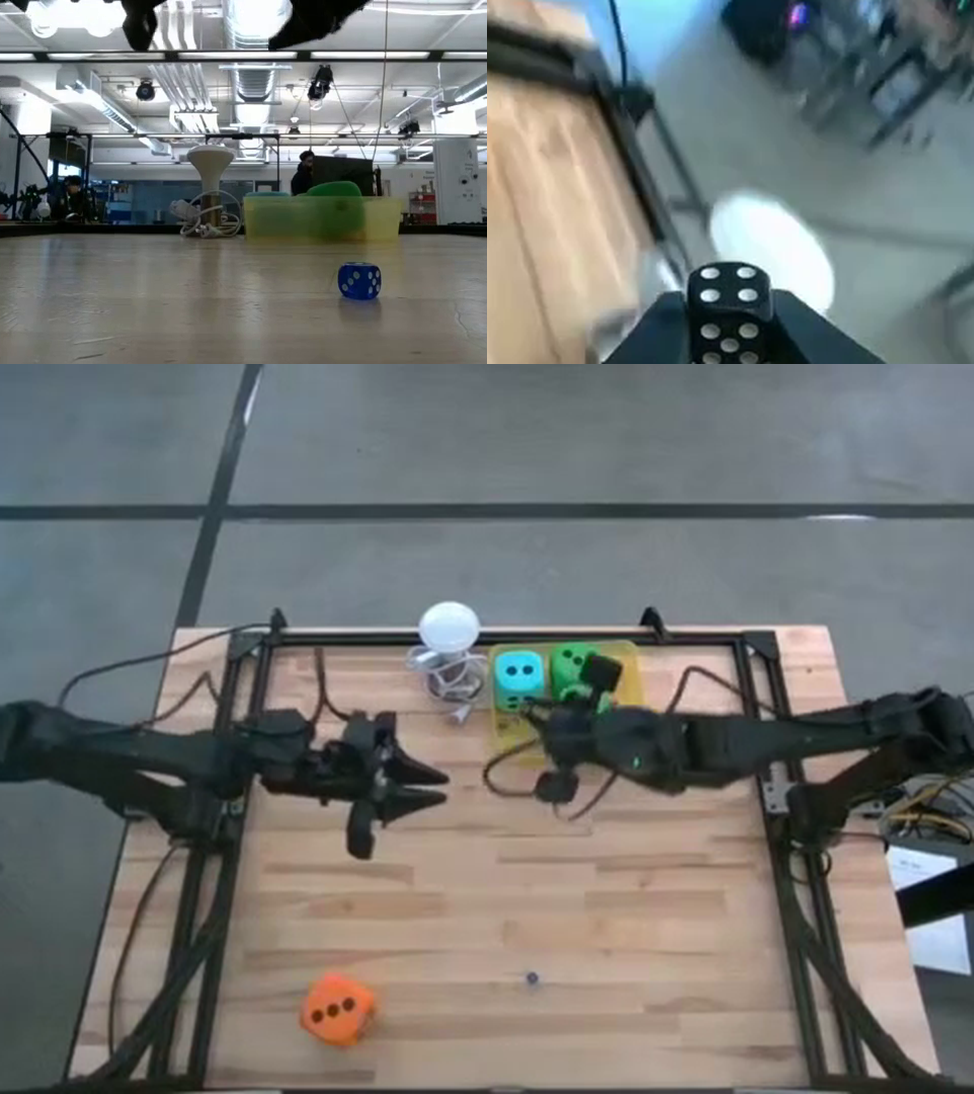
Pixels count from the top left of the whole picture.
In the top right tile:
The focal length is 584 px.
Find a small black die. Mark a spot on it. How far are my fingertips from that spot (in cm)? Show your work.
Where the fingertips would meet: at (738, 329), depth: about 10.9 cm
Small black die: at (728, 311), depth: about 9.7 cm
Forward = object depth - fingertip depth = 9.7 - 10.9 = -1.2 cm
Right of the fingertips: about -0.3 cm
Down from the fingertips: about -0.5 cm
Distance = sqrt(forward^2 + right^2 + down^2) = sqrt((-1.2)^2 + (-0.3)^2 + (-0.5)^2) = 1.3 cm
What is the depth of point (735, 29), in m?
3.956
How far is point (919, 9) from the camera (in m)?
3.403
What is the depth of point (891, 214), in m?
3.358
